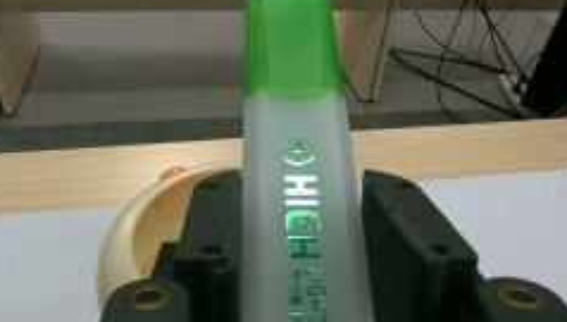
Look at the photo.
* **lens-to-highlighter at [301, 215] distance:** 0.1m.
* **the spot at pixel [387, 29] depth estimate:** 1.7m.
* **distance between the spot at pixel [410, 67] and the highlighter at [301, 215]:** 2.0m.
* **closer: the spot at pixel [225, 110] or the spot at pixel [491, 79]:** The spot at pixel [225, 110].
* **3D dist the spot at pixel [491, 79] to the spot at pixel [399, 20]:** 0.5m.
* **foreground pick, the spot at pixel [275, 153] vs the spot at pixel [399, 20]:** The spot at pixel [275, 153].
